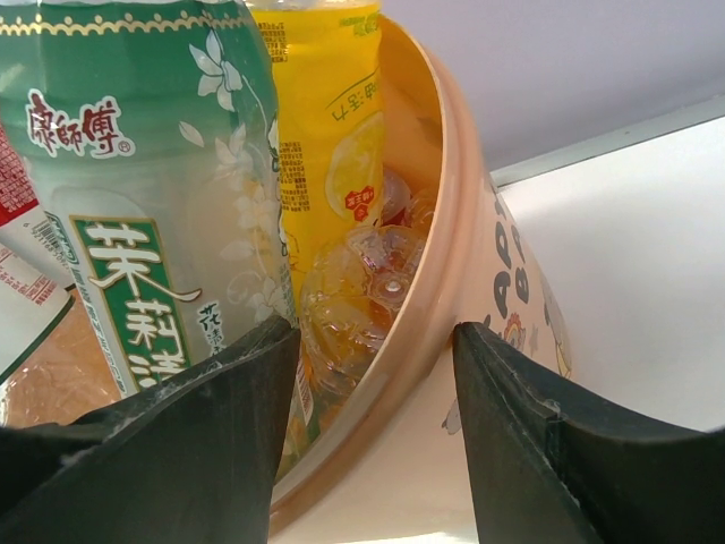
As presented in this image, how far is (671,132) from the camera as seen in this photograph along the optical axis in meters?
0.383

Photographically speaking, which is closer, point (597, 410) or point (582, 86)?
point (597, 410)

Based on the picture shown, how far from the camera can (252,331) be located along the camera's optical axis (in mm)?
128

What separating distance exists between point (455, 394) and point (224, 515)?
3.10 inches

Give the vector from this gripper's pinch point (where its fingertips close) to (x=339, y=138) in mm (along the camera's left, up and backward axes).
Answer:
(12, 67, -31)

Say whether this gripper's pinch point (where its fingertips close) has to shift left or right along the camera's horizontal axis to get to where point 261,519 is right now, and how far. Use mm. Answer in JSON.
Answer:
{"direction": "left", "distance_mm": 27}

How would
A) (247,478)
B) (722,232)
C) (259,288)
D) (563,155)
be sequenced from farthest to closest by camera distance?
(563,155), (722,232), (259,288), (247,478)

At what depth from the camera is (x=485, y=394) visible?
0.344 ft

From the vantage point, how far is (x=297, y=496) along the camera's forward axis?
0.123 meters

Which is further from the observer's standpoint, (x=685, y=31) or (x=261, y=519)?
(x=685, y=31)

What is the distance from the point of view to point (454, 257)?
13.2 cm

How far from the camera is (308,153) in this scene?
0.180 metres

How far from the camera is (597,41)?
0.348 m

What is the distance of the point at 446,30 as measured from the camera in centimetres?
35.0

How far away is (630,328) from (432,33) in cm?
25.2

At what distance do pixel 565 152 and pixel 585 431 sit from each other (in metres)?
0.420

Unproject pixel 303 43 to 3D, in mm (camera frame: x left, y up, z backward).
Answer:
(20, 76, -163)

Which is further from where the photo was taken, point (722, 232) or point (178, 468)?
point (722, 232)

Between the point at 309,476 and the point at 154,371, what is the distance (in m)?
0.046

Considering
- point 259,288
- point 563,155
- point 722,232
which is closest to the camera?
point 259,288

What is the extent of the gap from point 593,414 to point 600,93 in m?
0.387

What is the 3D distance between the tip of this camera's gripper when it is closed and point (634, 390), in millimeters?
243

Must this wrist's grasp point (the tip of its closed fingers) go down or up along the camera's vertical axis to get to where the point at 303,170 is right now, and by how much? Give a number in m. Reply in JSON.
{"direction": "up", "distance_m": 0.055}

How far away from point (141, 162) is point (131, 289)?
0.099 feet

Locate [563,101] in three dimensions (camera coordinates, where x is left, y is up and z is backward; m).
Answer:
(-0.167, 0.141, -0.395)

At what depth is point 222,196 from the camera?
4.28 inches

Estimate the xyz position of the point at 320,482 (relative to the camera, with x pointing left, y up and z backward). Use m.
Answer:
(0.010, -0.052, -0.122)
